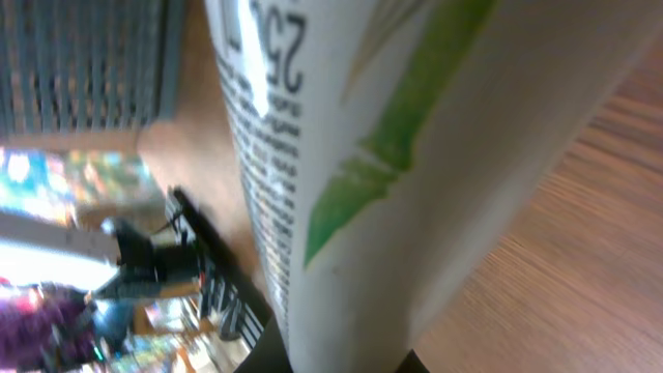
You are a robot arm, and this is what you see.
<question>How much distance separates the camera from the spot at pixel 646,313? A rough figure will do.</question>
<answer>17 centimetres.</answer>
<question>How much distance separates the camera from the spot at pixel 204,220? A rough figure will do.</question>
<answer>60 centimetres.</answer>
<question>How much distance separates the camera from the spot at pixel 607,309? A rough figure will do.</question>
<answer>18 centimetres.</answer>
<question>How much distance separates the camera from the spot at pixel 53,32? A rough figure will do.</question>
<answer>48 centimetres.</answer>
